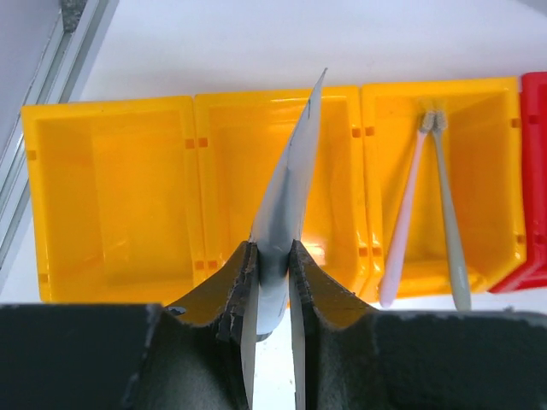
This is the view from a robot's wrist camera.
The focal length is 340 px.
- the yellow bins seen at [112, 196] camera range (m): 0.31
- the spot at pixel [511, 100] observed depth (m): 0.25
- the pale grey-blue toothpaste tube seen at [291, 189] z distance from camera (m): 0.12
- distance from camera to the spot at pixel [138, 178] (m): 0.31
- dist the yellow bins seen at [112, 196] to the pale grey-blue toothpaste tube seen at [291, 189] (m): 0.25
- the spot at pixel [117, 301] range from camera (m): 0.29
- the spot at pixel [96, 96] depth value (m): 0.31
- more remote of the spot at pixel [417, 240] and the spot at pixel [235, 110]: spot at pixel [417, 240]
